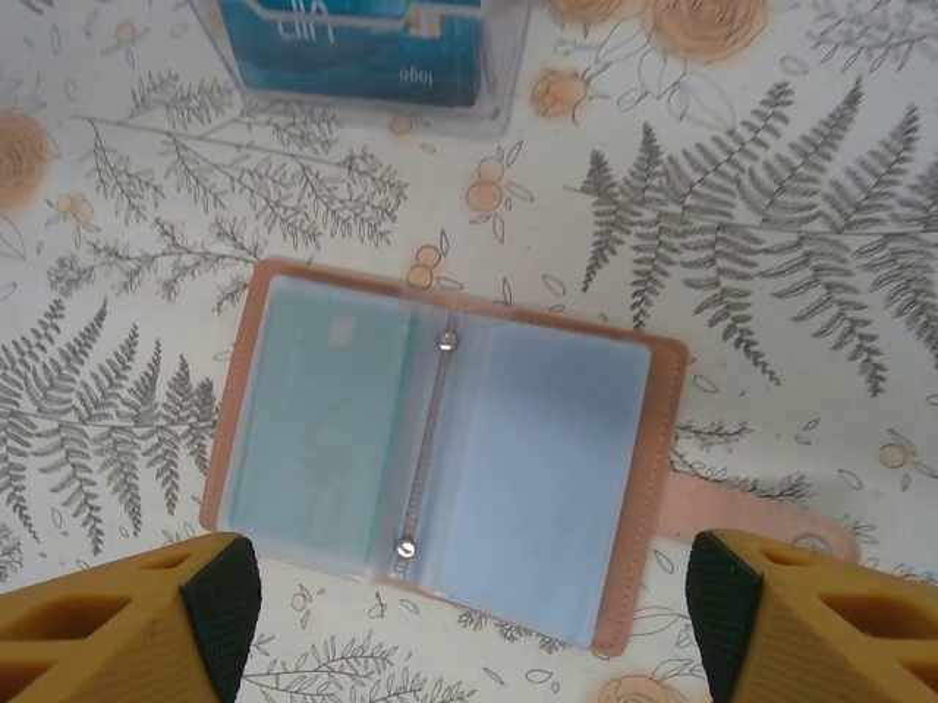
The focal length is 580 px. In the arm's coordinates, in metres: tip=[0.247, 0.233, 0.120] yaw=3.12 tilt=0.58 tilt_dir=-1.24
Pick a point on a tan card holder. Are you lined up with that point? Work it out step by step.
Tan card holder: pixel (657, 440)
Going straight down, the gripper lands at: (539, 478)
Error right in the image ≈ 0.038 m
Error up in the image ≈ 0.012 m
Image right, in the arm's axes = (cos(yaw), sin(yaw)) = (cos(3.12), sin(3.12)) = (-1.000, 0.022)
Image up, in the arm's axes = (-sin(yaw), cos(yaw)) = (-0.022, -1.000)
Move = error right * image right + error up * image up = 0.038 * (-1.000, 0.022) + 0.012 * (-0.022, -1.000) = (-0.038, -0.011) m
New position = tip + move = (0.247, 0.233) + (-0.038, -0.011) = (0.209, 0.222) m
Distance to move = sqrt((-0.038)^2 + (-0.011)^2) = 0.040 m
Lined up (within 0.02 m)? 0.040 >= 0.02, so no
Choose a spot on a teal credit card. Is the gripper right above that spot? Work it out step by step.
Teal credit card: pixel (315, 425)
Going straight down, the gripper lands at: (539, 478)
Error right in the image ≈ -0.078 m
Error up in the image ≈ 0.017 m
Image right, in the arm's axes = (cos(yaw), sin(yaw)) = (cos(3.12), sin(3.12)) = (-1.000, 0.022)
Image up, in the arm's axes = (-sin(yaw), cos(yaw)) = (-0.022, -1.000)
Move = error right * image right + error up * image up = -0.078 * (-1.000, 0.022) + 0.017 * (-0.022, -1.000) = (0.078, -0.019) m
New position = tip + move = (0.247, 0.233) + (0.078, -0.019) = (0.325, 0.214) m
Distance to move = sqrt(0.078^2 + (-0.019)^2) = 0.080 m
Lined up (within 0.02 m)? 0.080 >= 0.02, so no
